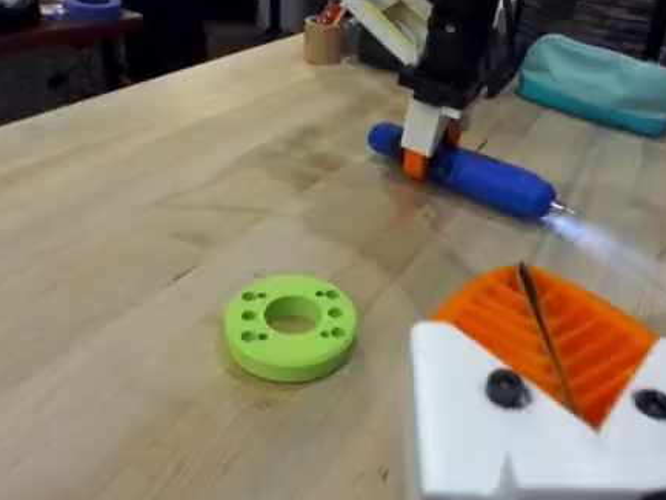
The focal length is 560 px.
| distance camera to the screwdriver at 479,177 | 0.54 m |
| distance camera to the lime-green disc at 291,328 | 0.39 m |
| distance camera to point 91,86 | 2.67 m |
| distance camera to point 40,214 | 0.50 m |
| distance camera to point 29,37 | 1.28 m |
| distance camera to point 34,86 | 2.63 m |
